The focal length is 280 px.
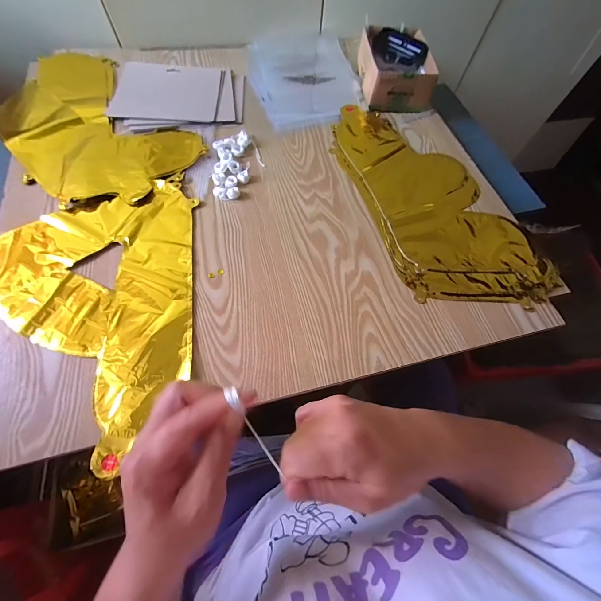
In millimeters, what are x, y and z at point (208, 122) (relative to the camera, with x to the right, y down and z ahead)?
(-177, -343, 550)

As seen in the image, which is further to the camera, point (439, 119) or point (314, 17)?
point (314, 17)

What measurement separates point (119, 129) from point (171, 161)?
14.1cm

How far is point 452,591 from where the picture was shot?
0.607ft

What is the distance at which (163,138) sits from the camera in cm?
52.7

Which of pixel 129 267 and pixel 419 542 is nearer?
pixel 419 542

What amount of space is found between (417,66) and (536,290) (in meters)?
0.530

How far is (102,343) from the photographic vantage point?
351 millimetres

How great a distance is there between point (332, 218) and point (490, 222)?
25.7 cm

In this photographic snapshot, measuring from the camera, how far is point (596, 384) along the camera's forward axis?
1.216 m

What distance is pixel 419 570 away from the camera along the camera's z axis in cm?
20.2

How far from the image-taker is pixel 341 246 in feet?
1.450

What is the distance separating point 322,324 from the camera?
1.250 ft

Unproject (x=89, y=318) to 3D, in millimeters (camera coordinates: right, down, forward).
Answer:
(-270, 24, 364)

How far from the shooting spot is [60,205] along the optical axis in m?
0.441

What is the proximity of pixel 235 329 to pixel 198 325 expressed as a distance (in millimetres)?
48

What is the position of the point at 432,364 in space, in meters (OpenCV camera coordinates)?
(0.272, 0.133, 0.585)

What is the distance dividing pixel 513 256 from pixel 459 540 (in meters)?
0.400

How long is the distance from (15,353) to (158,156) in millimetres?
365

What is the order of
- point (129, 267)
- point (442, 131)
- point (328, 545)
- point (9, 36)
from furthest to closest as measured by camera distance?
1. point (9, 36)
2. point (442, 131)
3. point (129, 267)
4. point (328, 545)

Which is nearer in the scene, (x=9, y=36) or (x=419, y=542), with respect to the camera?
(x=419, y=542)

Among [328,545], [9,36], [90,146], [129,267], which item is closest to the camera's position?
[328,545]

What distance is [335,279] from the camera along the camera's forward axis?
0.415 m
